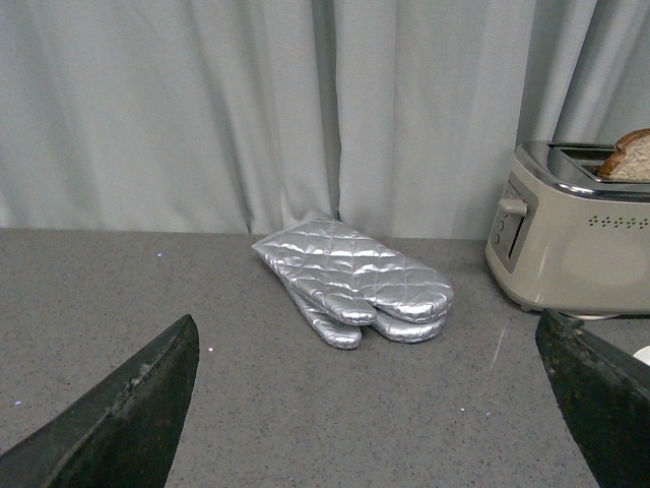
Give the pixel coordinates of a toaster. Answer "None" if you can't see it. (569, 239)
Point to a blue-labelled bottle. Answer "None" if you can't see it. None
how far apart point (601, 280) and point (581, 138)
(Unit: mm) approx. 234 mm
